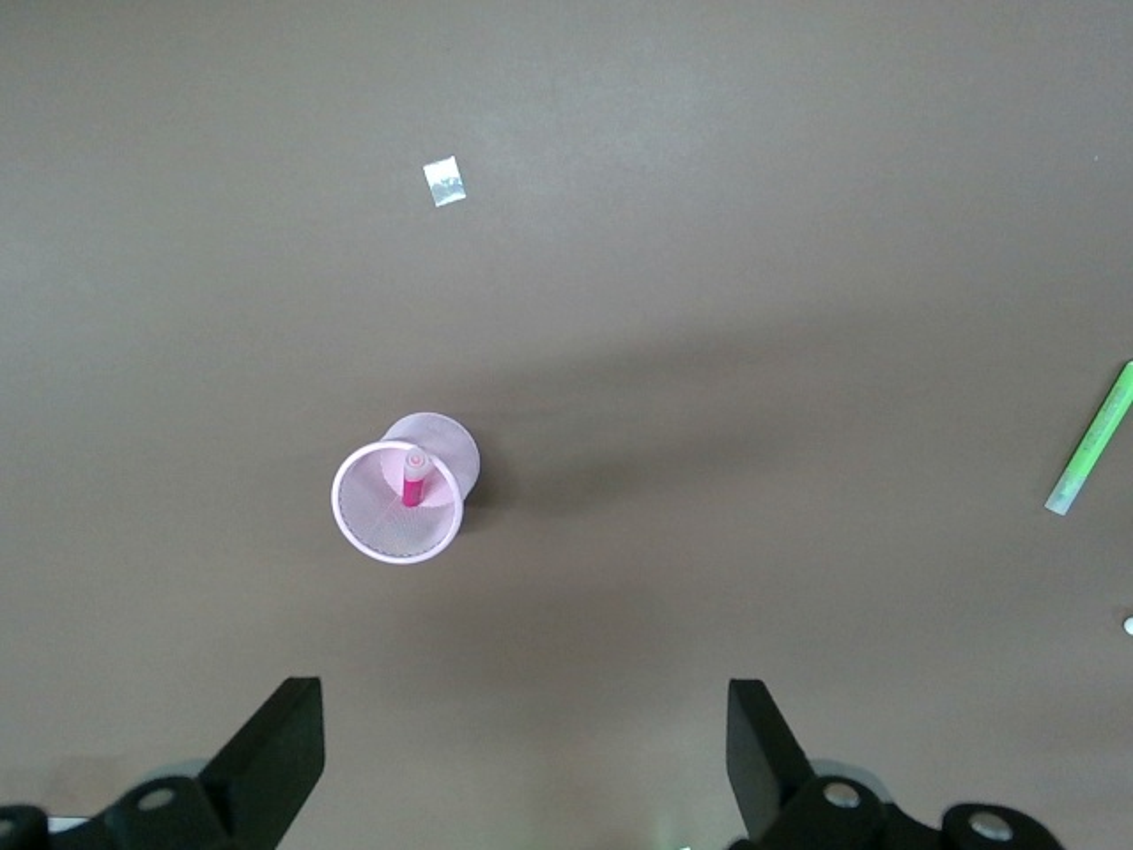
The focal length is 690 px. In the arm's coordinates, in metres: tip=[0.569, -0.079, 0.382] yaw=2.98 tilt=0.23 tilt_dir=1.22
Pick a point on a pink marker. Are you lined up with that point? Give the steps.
Pink marker: at (418, 464)
Where the gripper would land: (579, 359)
Gap right in the image: about -0.102 m
Gap up in the image: about -0.046 m
Image right, in the arm's axes = (cos(yaw), sin(yaw)) = (cos(2.98), sin(2.98)) = (-0.987, 0.161)
Image up, in the arm's axes = (-sin(yaw), cos(yaw)) = (-0.161, -0.987)
Move = gap right * image right + gap up * image up = -0.102 * (-0.987, 0.161) + (-0.046) * (-0.161, -0.987) = (0.108, 0.029) m
New position = tip + move = (0.569, -0.079) + (0.108, 0.029) = (0.677, -0.050) m
Length of the move = sqrt(0.108^2 + 0.029^2) = 0.112 m
Lined up (within 0.02 m)? 0.112 >= 0.02, so no
